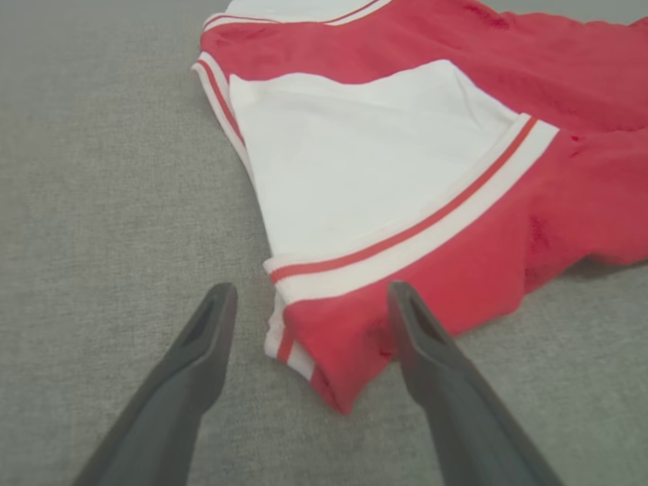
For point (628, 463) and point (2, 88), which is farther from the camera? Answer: point (2, 88)
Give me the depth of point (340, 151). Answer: roughly 6.3 inches
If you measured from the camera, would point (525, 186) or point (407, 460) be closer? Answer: point (407, 460)
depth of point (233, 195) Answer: roughly 6.3 inches
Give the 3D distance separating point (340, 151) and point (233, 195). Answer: roughly 1.9 inches
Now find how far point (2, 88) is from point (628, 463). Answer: roughly 12.7 inches
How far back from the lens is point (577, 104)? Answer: roughly 8.3 inches
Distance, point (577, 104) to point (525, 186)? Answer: roughly 4.0 inches
